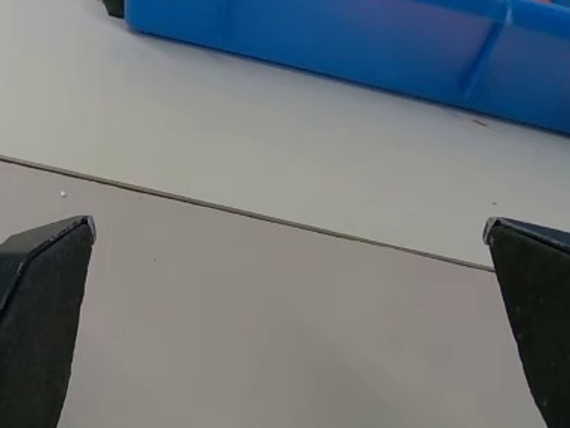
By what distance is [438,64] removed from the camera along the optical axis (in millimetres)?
288

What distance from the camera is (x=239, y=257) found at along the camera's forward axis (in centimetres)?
17.7

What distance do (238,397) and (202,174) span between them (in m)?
0.091

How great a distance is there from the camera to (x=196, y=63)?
275 mm

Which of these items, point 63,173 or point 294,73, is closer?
point 63,173

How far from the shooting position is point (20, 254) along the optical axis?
7.3cm

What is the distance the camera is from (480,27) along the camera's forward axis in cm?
27.4

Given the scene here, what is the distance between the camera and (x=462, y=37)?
0.911 ft

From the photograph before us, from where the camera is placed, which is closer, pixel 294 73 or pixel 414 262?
pixel 414 262

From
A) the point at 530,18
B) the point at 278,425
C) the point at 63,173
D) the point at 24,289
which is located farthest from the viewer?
the point at 530,18

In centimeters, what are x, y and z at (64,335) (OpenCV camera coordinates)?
(-3.2, 1.8, 8.4)

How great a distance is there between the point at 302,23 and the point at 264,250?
136 mm

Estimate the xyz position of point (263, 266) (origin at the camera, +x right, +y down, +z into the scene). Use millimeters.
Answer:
(-7, 16, 177)

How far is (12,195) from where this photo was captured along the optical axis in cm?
17.3

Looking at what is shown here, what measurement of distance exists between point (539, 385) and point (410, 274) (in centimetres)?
10.3

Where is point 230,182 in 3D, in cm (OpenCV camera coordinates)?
(-1.9, -1.1, 20.5)

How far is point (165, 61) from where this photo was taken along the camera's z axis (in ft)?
0.883

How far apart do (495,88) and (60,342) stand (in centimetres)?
26.4

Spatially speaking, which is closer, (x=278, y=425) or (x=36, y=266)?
(x=36, y=266)

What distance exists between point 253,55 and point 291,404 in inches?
7.59

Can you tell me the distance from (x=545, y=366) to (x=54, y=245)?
2.82 inches

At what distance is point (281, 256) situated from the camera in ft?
0.599

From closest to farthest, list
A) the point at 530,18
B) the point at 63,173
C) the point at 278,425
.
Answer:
the point at 278,425 < the point at 63,173 < the point at 530,18
